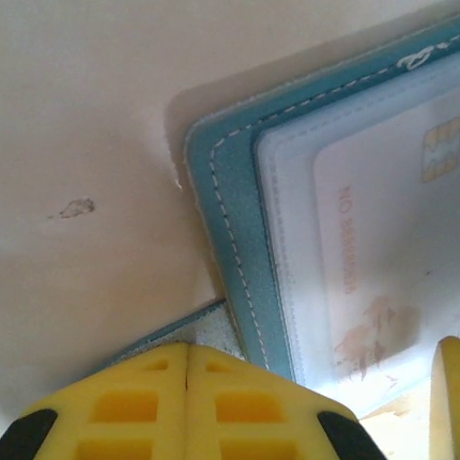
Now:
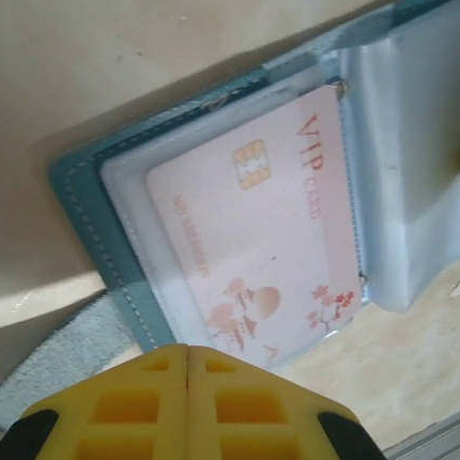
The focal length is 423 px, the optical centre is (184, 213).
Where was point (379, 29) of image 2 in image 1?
out of view
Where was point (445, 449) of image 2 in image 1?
out of view
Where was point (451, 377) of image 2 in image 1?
out of view
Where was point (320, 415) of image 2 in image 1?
on the gripper
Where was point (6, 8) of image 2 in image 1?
out of view
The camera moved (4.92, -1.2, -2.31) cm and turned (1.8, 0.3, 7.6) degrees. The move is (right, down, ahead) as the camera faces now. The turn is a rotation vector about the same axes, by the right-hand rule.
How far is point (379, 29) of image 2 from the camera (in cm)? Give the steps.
In image 1: out of view, so can't triangulate
Depth by eye ≈ 10.9 cm
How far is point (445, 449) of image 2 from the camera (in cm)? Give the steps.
In image 1: out of view, so can't triangulate
Depth by eye ≈ 25.9 cm
